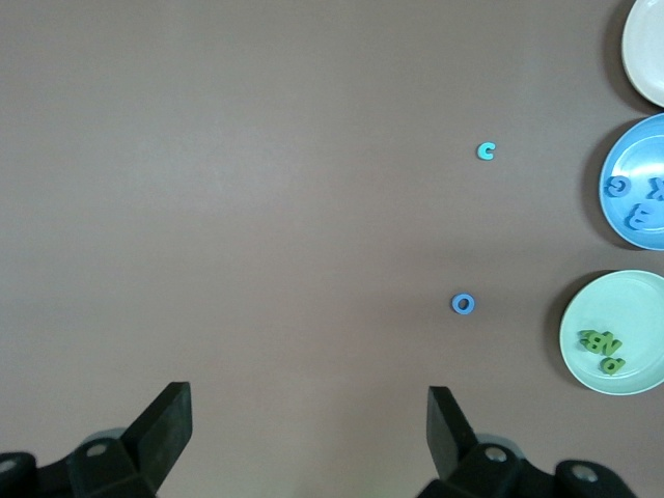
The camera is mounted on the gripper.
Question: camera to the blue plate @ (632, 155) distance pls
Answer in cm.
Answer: 58.9cm.

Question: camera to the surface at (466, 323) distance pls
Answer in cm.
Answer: 63.7cm.

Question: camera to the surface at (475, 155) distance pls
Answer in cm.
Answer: 60.2cm.

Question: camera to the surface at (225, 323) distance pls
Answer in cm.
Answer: 64.7cm.

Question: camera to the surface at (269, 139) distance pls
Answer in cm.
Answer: 60.7cm.

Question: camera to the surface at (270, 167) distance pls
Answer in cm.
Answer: 61.2cm.

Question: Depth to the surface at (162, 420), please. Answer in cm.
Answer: 12.6cm.

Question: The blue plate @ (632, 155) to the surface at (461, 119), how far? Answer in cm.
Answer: 25.8cm.

